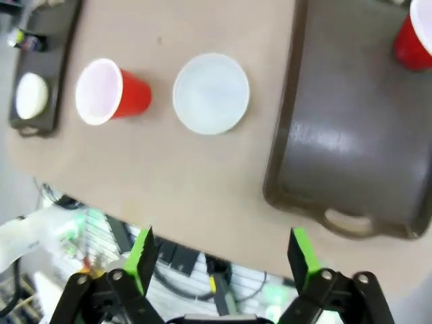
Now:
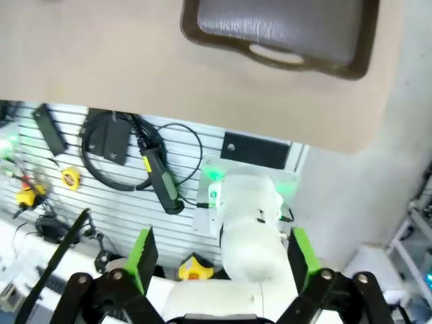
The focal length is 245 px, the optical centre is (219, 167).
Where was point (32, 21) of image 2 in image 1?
[110, 137]
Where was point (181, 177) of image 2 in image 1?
[242, 295]
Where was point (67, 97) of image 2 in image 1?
[144, 223]
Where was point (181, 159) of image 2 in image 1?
[245, 281]
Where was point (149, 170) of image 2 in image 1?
[214, 289]
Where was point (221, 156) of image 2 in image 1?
[283, 284]
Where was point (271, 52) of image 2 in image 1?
[344, 216]
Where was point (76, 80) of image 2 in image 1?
[155, 212]
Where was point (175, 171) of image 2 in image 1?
[236, 289]
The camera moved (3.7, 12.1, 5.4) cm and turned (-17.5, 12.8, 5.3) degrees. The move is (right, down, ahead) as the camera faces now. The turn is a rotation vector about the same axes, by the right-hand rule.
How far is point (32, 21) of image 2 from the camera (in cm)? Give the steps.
Same point in image 1: (110, 137)
Lens distortion: too large to triangulate
Depth by eye ≈ 31.1 cm
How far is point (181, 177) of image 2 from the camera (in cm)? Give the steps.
Same point in image 1: (242, 295)
Lens distortion: too large to triangulate
Depth by eye ≈ 60.4 cm
